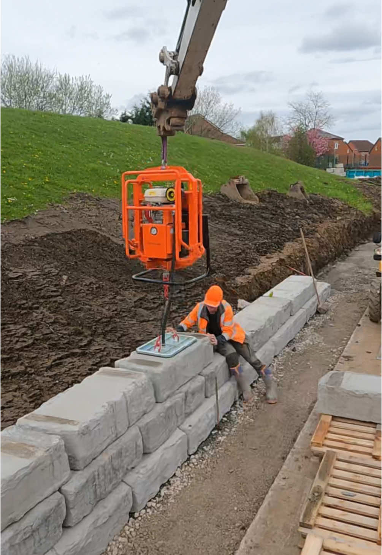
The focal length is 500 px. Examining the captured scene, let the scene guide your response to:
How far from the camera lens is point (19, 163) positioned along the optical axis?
43.9 ft

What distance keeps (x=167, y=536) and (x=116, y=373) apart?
4.88 feet

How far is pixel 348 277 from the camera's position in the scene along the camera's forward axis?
14.9 m

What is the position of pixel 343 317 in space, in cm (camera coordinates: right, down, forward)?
(320, 84, 1045)

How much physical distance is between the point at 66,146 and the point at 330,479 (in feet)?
47.6

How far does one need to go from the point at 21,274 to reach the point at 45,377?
2789 mm

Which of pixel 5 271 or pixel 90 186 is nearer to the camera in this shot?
pixel 5 271

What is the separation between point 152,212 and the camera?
5.12 meters

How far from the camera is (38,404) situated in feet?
18.4

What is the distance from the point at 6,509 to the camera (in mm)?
3057

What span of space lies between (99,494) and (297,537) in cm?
169

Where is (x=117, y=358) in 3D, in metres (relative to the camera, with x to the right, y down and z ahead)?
(-1.00, 1.09, 6.77)

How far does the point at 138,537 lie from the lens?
4.14 metres

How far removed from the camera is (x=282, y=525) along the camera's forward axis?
4.29m

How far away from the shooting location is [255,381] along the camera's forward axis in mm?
7113

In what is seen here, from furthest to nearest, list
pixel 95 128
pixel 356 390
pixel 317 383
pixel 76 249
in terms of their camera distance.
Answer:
1. pixel 95 128
2. pixel 76 249
3. pixel 317 383
4. pixel 356 390

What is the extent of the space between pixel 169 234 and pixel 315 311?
6.43m

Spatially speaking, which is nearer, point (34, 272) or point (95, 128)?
point (34, 272)

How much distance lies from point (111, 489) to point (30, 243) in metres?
6.42

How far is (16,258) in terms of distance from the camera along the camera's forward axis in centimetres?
881

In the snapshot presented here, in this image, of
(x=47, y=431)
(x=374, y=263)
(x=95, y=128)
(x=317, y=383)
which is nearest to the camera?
(x=47, y=431)

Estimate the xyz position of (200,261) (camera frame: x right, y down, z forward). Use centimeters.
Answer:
(22, -37, 1169)
